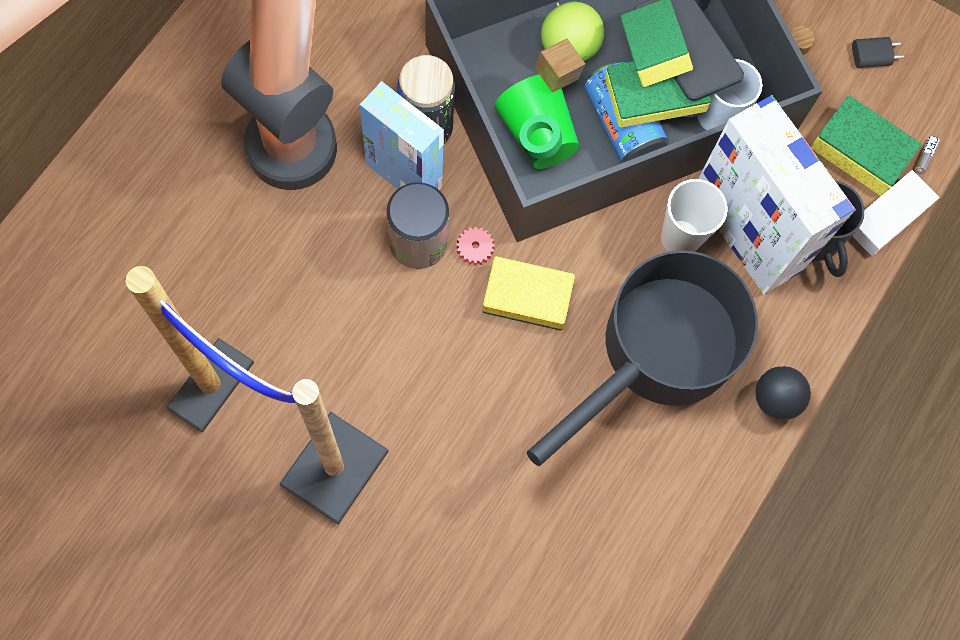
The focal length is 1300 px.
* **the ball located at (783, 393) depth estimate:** 1.53 m
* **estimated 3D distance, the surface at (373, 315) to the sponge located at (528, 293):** 0.19 m
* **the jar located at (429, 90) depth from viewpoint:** 1.54 m
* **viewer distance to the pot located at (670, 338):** 1.61 m
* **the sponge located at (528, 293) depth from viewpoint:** 1.58 m
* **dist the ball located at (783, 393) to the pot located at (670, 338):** 0.16 m
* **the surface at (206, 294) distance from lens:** 1.60 m
